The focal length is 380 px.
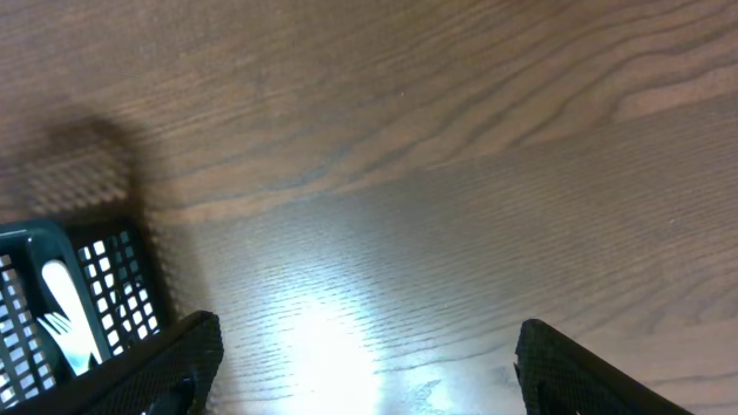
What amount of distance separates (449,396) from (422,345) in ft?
0.182

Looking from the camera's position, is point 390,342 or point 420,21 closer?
point 420,21

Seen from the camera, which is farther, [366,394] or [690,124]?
[366,394]

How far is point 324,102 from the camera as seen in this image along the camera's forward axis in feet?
0.957

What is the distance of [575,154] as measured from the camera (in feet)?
0.952

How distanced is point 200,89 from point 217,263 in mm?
142

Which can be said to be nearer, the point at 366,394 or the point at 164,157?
the point at 164,157

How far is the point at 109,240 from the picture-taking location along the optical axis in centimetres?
28.6

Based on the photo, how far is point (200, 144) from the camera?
302 millimetres

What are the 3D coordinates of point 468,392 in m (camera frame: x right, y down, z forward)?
(0.087, 0.162, 0.333)

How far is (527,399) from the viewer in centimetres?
8.9

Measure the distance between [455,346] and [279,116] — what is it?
23.9 cm

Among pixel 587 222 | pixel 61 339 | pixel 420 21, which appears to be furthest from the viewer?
pixel 61 339

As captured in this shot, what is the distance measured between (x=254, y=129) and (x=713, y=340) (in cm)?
41.1

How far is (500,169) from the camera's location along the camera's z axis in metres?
0.295

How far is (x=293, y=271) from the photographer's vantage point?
31.9cm

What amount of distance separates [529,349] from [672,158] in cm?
28.6

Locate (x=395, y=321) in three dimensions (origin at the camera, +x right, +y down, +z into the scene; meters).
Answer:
(0.023, 0.097, 0.323)

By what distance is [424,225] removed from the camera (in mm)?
306

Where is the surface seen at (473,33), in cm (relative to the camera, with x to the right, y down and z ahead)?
(7.6, -12.8, 27.7)

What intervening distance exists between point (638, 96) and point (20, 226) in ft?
1.405

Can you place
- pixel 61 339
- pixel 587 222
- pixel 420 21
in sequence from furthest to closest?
pixel 61 339
pixel 587 222
pixel 420 21

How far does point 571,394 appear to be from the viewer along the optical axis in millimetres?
71
